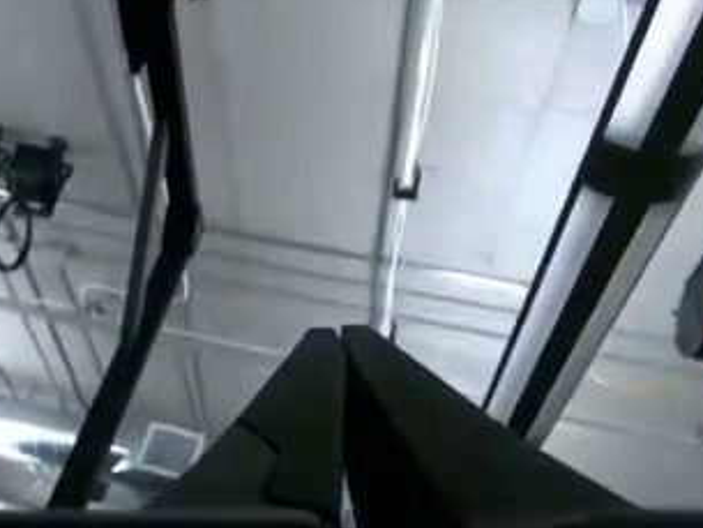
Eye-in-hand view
- Given 4 m, is point x=339, y=187 nearer the camera than that? Yes or no?
- yes
- What's the camera depth reading for point x=699, y=372? (in metres) Roughly is fine.
- 2.4 m
- How far is point x=323, y=148 from where the picture was taken? (in metres) Roughly is fine.
- 2.0 m
- What is the depth separation between point x=480, y=234 and point x=185, y=335, the farther of the two? (in metres) Roughly is fine.
- 0.5 m
- Distance from camera: which is greater, point x=28, y=24 or point x=84, y=153?
- point x=84, y=153
